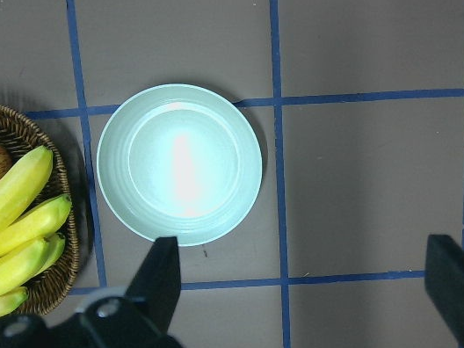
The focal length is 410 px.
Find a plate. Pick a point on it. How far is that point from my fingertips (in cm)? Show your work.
Where the fingertips would meet: pixel (302, 244), depth ≈ 15.9 cm
Plate: pixel (180, 155), depth ≈ 50.7 cm
Ahead = object depth - fingertip depth = 50.7 - 15.9 = 34.8 cm
Right of the fingertips ≈ -12.5 cm
Down from the fingertips ≈ -2.5 cm
Total distance = √(ahead² + right² + down²) = √(34.8² + (-12.5)² + (-2.5)²) = 37.1 cm
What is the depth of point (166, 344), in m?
0.08
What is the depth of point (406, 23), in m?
0.49
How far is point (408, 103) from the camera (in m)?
0.51
